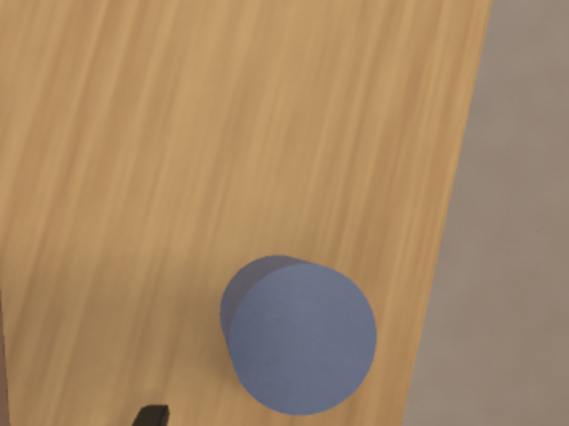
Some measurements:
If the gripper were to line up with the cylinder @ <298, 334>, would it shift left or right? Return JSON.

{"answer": "left"}

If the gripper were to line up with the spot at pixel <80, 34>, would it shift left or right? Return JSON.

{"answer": "left"}

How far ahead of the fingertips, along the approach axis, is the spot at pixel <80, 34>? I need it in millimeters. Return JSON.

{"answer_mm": 61}

